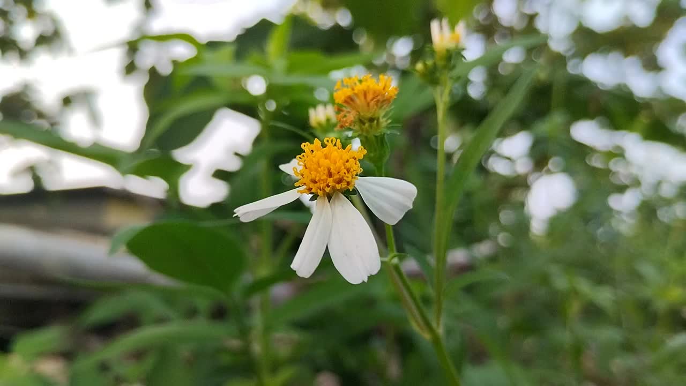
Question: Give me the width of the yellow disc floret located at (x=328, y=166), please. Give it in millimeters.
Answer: 10 mm.

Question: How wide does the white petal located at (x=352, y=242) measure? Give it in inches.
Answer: 0.2 in.

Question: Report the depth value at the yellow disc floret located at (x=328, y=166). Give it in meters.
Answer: 0.090 m.

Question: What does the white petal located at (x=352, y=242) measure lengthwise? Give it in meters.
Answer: 0.011 m.

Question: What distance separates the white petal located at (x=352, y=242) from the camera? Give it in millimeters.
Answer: 84 mm.

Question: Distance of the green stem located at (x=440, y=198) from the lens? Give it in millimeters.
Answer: 103 mm.

